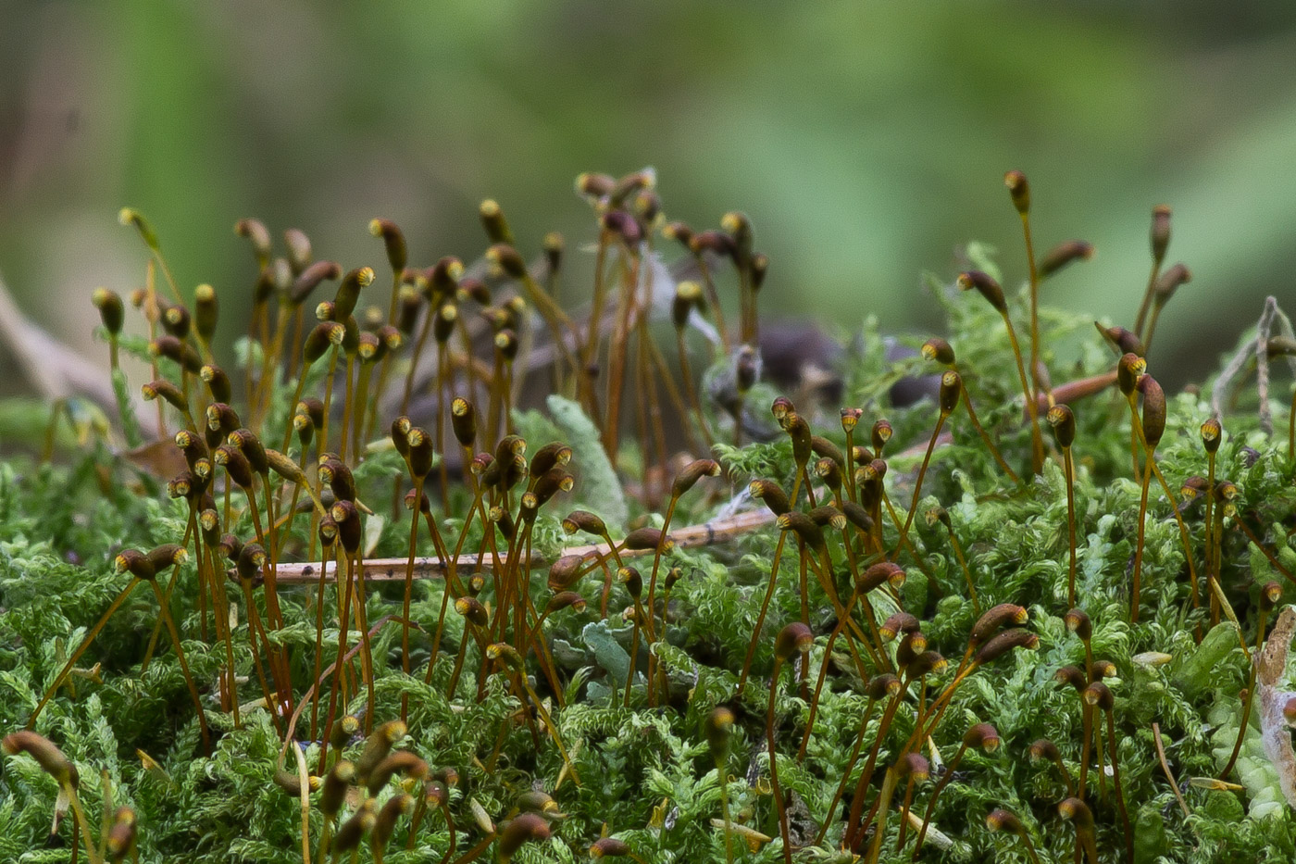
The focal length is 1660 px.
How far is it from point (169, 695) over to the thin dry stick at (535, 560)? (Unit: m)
0.028
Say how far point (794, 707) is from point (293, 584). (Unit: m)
0.039
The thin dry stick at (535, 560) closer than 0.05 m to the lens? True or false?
False.
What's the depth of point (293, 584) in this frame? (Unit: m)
0.126
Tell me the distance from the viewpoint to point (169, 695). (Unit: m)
0.120
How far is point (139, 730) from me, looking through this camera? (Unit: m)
0.119
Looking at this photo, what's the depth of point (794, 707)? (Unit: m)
0.117
